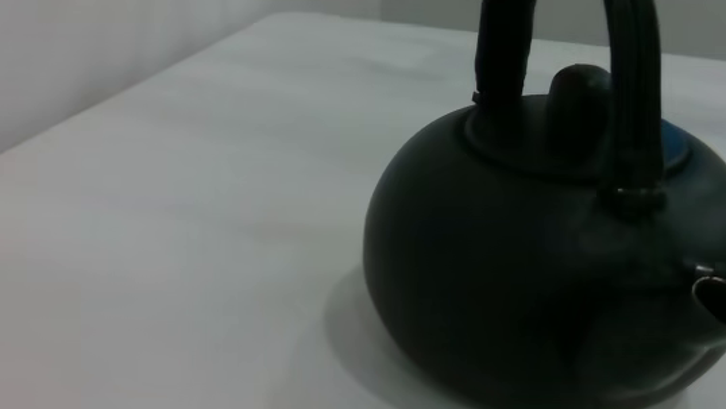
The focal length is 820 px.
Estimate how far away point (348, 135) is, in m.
0.510
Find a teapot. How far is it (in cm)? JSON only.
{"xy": [543, 288], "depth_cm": 23.7}
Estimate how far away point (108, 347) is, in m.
0.318
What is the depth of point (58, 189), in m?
0.437
